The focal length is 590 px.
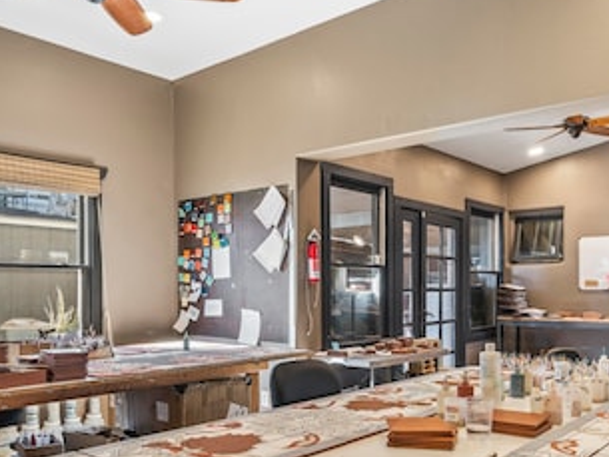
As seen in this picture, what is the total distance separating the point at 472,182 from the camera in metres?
6.53

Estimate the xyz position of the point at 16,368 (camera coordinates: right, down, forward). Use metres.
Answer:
(-1.25, 0.61, 2.53)

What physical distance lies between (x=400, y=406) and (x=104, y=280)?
133 inches

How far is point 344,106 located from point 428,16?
792mm

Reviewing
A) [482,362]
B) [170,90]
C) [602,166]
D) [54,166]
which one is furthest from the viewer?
[602,166]

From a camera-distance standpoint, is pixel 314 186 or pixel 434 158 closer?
pixel 314 186

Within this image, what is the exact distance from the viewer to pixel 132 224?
499 centimetres

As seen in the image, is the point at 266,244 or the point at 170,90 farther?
the point at 170,90

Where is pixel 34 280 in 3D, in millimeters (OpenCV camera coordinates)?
(-2035, 403, 4434)

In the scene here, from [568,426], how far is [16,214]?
4.01 m

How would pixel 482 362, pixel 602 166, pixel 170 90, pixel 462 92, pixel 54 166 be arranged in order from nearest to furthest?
1. pixel 482 362
2. pixel 462 92
3. pixel 54 166
4. pixel 170 90
5. pixel 602 166

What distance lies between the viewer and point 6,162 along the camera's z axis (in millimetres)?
4189

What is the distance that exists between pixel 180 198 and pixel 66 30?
5.26ft

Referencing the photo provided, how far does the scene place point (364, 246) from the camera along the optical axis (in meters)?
5.07

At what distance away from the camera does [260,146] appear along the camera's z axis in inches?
184

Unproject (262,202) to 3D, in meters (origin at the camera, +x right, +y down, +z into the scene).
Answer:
(-0.33, -0.19, 4.60)

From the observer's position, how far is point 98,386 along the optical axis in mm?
2620

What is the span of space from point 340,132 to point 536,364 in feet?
7.47

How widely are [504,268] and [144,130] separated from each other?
449 cm

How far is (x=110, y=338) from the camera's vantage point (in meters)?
4.68

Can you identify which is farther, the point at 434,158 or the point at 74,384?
the point at 434,158

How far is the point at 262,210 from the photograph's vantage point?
4.59 meters

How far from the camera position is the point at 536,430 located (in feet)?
5.27
